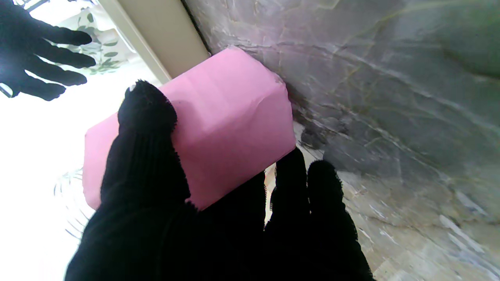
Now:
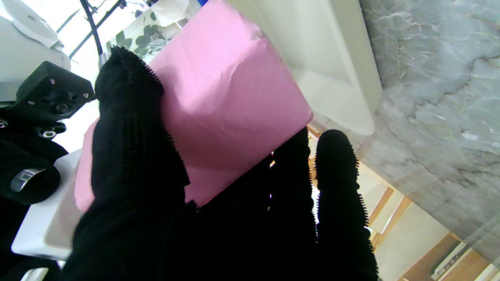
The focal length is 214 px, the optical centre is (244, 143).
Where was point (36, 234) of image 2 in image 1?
out of view
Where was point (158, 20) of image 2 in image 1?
[96, 23]
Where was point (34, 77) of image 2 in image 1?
out of view
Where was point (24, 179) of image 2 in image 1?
out of view
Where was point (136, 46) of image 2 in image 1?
[64, 44]
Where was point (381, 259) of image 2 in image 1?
out of view
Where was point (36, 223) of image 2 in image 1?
out of view
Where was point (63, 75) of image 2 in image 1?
out of view
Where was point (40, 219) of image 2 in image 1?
out of view
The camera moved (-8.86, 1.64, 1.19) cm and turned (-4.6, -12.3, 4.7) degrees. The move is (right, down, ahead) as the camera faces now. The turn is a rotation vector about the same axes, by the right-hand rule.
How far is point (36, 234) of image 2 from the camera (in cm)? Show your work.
In image 1: out of view, so can't triangulate
Estimated depth ≈ 10.0 cm
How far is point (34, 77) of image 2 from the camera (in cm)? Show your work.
In image 1: out of view, so can't triangulate
Estimated depth ≈ 16.2 cm
